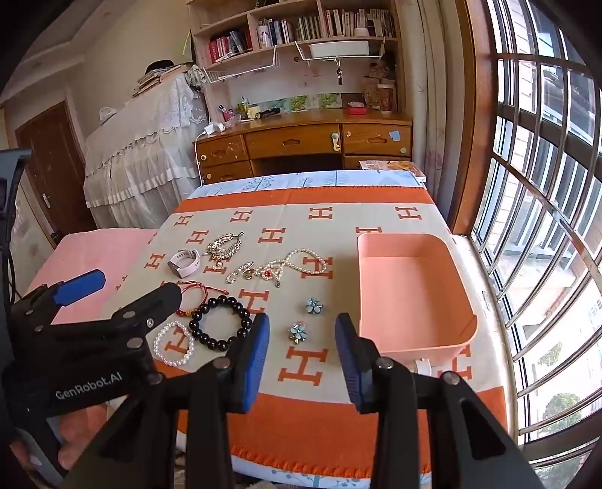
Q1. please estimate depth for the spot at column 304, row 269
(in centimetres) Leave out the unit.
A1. 33.9

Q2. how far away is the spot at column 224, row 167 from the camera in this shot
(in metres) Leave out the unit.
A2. 1.192

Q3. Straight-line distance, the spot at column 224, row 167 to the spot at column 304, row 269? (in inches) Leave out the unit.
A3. 43.4

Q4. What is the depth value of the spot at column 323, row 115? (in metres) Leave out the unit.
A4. 1.066

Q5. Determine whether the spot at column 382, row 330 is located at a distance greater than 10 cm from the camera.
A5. yes

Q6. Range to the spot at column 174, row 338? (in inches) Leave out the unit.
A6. 11.0

